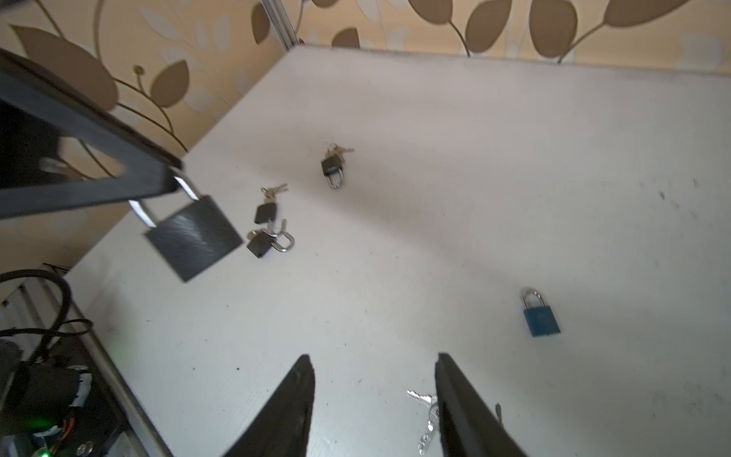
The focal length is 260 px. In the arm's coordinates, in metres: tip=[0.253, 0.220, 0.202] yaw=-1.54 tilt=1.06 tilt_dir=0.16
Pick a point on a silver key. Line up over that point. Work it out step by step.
Silver key: at (427, 400)
Going straight down, the gripper lands at: (415, 388)
Gap right in the image ~ 0.011 m
Gap up in the image ~ -0.010 m
Image right, in the arm's axes = (cos(yaw), sin(yaw)) = (cos(-1.54), sin(-1.54)) = (0.031, -1.000)
Image up, in the arm's axes = (-sin(yaw), cos(yaw)) = (1.000, 0.031)
Move = gap right * image right + gap up * image up = 0.011 * (0.031, -1.000) + (-0.010) * (1.000, 0.031) = (-0.010, -0.011) m
Goal = tip + move = (0.253, 0.220) + (-0.010, -0.011) = (0.243, 0.209) m
Length of the move = sqrt((-0.010)**2 + (-0.011)**2) = 0.015 m
Lined up before moving (within 0.02 m)? 0.015 < 0.02, so yes
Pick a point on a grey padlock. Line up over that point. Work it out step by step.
Grey padlock: at (196, 235)
Going straight down, the gripper lands at: (415, 388)
Gap right in the image ~ -0.078 m
Gap up in the image ~ 0.050 m
Image right, in the arm's axes = (cos(yaw), sin(yaw)) = (cos(-1.54), sin(-1.54)) = (0.031, -1.000)
Image up, in the arm's axes = (-sin(yaw), cos(yaw)) = (1.000, 0.031)
Move = gap right * image right + gap up * image up = -0.078 * (0.031, -1.000) + 0.050 * (1.000, 0.031) = (0.048, 0.080) m
Goal = tip + move = (0.253, 0.220) + (0.048, 0.080) = (0.301, 0.300) m
Length of the move = sqrt(0.048**2 + 0.080**2) = 0.093 m
Lined up before moving (within 0.02 m)? 0.093 >= 0.02, so no
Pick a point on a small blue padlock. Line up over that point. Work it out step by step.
Small blue padlock: at (539, 315)
Going straight down, the gripper lands at: (415, 388)
Gap right in the image ~ 0.128 m
Gap up in the image ~ 0.056 m
Image right, in the arm's axes = (cos(yaw), sin(yaw)) = (cos(-1.54), sin(-1.54)) = (0.031, -1.000)
Image up, in the arm's axes = (-sin(yaw), cos(yaw)) = (1.000, 0.031)
Move = gap right * image right + gap up * image up = 0.128 * (0.031, -1.000) + 0.056 * (1.000, 0.031) = (0.060, -0.126) m
Goal = tip + move = (0.253, 0.220) + (0.060, -0.126) = (0.313, 0.094) m
Length of the move = sqrt(0.060**2 + (-0.126)**2) = 0.140 m
Lined up before moving (within 0.02 m)? 0.140 >= 0.02, so no
